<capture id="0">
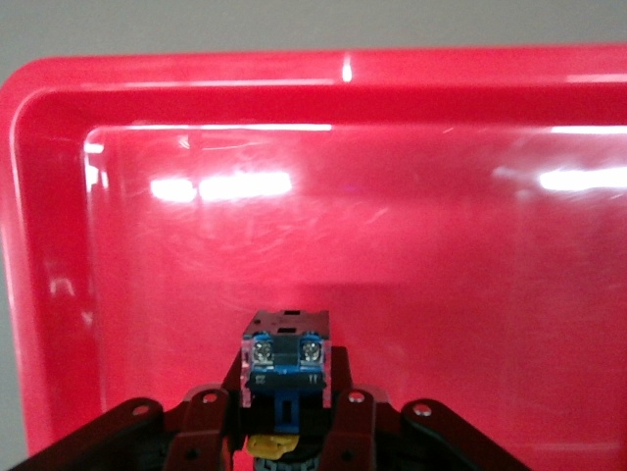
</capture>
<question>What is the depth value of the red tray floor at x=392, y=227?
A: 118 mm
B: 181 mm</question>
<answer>B: 181 mm</answer>
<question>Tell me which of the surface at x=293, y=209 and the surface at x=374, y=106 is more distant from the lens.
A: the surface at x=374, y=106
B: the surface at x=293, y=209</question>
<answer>B: the surface at x=293, y=209</answer>
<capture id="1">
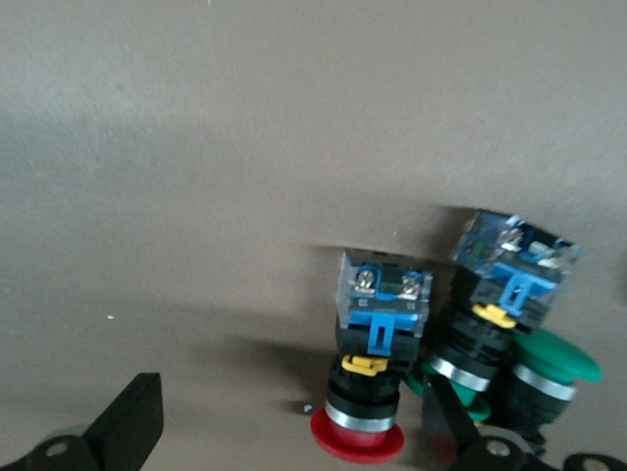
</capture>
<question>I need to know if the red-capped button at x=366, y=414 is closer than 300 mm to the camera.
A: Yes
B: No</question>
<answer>A: Yes</answer>
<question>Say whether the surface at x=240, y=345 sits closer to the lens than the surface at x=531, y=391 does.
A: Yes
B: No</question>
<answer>B: No</answer>
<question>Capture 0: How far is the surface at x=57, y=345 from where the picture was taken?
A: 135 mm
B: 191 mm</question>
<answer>B: 191 mm</answer>
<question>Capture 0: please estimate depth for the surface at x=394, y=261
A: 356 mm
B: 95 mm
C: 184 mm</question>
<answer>C: 184 mm</answer>
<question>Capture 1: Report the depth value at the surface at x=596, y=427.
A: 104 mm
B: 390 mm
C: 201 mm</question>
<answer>C: 201 mm</answer>
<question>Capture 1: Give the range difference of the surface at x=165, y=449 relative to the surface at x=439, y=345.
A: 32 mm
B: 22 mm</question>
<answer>A: 32 mm</answer>
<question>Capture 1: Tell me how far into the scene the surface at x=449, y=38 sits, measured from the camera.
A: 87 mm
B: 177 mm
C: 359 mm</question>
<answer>B: 177 mm</answer>
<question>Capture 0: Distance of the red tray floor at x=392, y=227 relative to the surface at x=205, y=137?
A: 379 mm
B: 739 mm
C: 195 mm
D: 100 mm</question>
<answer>D: 100 mm</answer>
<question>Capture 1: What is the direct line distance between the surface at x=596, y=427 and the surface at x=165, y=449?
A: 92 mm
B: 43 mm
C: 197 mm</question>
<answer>C: 197 mm</answer>
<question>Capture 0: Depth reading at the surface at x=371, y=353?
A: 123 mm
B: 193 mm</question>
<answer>B: 193 mm</answer>
